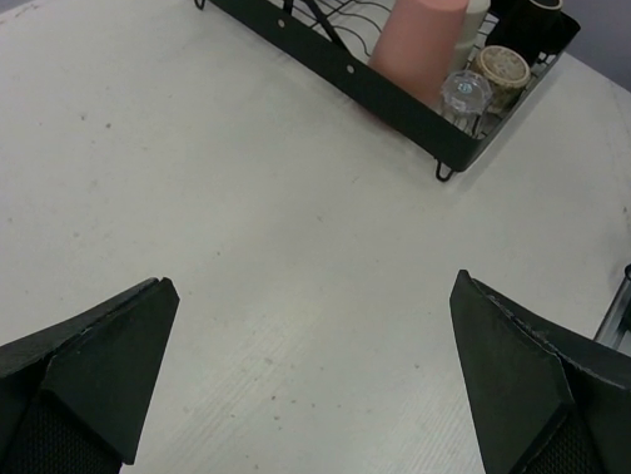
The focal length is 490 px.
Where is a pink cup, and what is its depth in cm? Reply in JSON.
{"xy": [413, 53], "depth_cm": 45.9}
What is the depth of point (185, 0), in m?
0.599
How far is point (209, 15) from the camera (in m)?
0.591
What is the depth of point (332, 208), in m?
0.480
